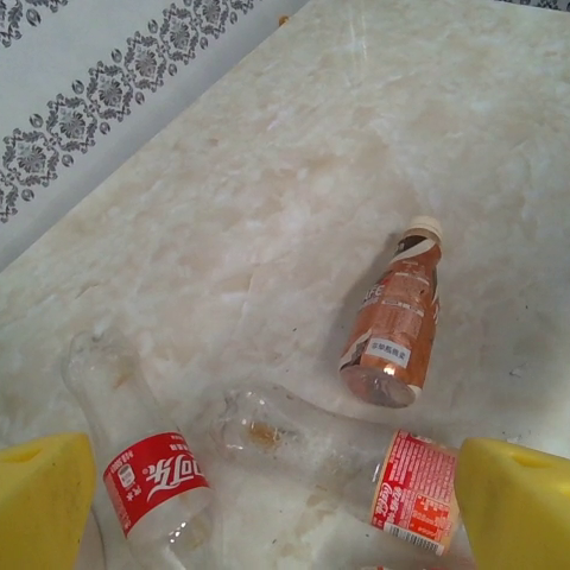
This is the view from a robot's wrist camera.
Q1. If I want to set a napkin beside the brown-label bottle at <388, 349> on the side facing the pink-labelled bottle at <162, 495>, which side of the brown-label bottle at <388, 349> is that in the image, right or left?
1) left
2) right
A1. 1) left

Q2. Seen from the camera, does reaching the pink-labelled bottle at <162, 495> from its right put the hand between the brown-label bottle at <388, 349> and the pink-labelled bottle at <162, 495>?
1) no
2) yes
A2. 2) yes

